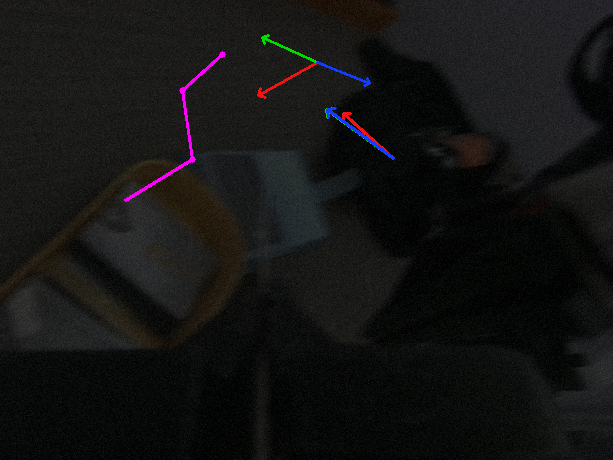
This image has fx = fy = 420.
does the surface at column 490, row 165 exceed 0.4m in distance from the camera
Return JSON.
{"value": true}

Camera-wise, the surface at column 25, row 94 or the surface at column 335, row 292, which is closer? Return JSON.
{"value": "surface at column 25, row 94"}

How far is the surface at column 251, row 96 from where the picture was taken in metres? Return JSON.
{"value_m": 0.425}

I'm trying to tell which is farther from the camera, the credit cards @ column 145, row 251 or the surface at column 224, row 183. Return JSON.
{"value": "surface at column 224, row 183"}

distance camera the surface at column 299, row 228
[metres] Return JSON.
{"value_m": 0.400}

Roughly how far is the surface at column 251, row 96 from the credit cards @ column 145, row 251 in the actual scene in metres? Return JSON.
{"value_m": 0.227}

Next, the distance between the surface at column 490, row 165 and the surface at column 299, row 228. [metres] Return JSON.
{"value_m": 0.418}

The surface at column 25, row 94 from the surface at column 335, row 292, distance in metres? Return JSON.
{"value_m": 0.316}

